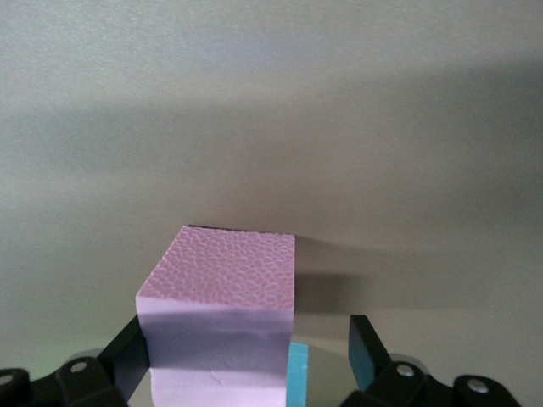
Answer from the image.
The z-distance from the camera to point column 120, row 66 is 15 centimetres.
Ranking point column 369, row 64 and point column 312, row 300 by depth, the farther comes out as point column 312, row 300.
The distance of point column 120, row 66 from point column 327, row 317 is about 17 centimetres.
The actual distance between point column 275, row 367 and point column 181, row 18 is close to 15 centimetres.
From point column 47, row 120 to point column 369, row 64 it is 15 centimetres.
The distance from the camera to point column 181, row 18 is 14 centimetres.
The distance from the camera to point column 47, row 120 is 16 centimetres.
Of point column 327, row 317 and point column 275, row 367, the camera is farther from point column 327, row 317.
